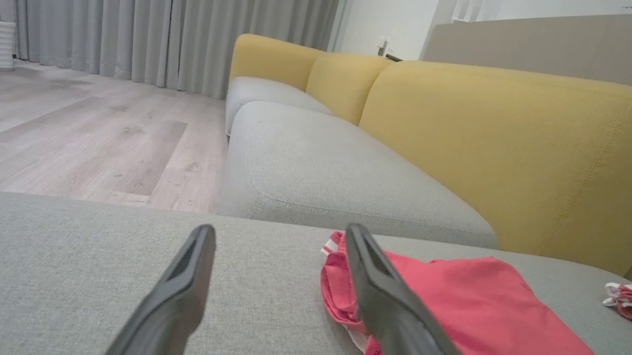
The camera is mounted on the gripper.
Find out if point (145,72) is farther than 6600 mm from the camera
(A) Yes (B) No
B
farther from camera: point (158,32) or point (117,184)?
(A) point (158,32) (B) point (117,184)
A
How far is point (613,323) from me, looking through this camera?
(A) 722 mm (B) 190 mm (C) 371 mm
C
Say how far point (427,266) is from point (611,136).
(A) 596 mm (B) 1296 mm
A
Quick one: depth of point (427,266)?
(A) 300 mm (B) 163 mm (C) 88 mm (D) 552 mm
A
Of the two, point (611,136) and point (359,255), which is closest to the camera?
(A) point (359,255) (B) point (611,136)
A
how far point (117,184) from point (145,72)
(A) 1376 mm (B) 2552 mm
B
